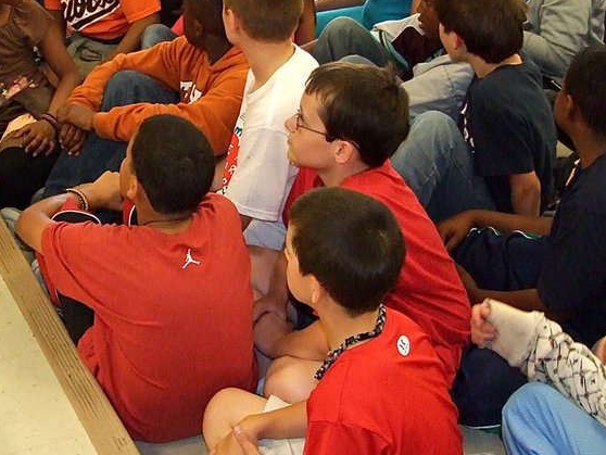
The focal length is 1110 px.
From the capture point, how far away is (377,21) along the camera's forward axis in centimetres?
391

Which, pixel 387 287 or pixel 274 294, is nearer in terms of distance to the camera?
pixel 387 287

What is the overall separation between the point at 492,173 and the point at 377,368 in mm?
1071

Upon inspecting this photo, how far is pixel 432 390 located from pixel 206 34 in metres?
1.43

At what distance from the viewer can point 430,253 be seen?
2366 mm

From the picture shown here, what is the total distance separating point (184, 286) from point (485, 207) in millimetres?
996

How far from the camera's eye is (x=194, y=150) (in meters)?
2.21

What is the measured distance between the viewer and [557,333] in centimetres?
235

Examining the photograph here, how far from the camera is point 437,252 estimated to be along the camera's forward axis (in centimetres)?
237

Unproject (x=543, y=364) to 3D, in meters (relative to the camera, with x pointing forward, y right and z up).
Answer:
(2.34, 0.49, -0.28)

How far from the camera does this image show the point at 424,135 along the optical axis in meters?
2.78

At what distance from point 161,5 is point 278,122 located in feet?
5.00

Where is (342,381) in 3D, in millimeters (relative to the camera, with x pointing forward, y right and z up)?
(1894, 65, -257)

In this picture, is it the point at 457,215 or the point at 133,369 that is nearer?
the point at 133,369

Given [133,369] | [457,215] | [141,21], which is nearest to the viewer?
[133,369]

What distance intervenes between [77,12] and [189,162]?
5.72 ft

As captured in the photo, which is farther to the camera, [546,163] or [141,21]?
[141,21]

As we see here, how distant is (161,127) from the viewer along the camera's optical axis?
224cm

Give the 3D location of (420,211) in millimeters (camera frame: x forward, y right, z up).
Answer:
(2375, 247, 36)

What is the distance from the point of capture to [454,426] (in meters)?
2.00

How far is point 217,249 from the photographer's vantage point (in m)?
2.28

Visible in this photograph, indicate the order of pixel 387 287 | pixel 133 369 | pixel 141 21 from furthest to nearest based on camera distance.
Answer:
1. pixel 141 21
2. pixel 133 369
3. pixel 387 287

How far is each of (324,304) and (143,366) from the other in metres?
0.53
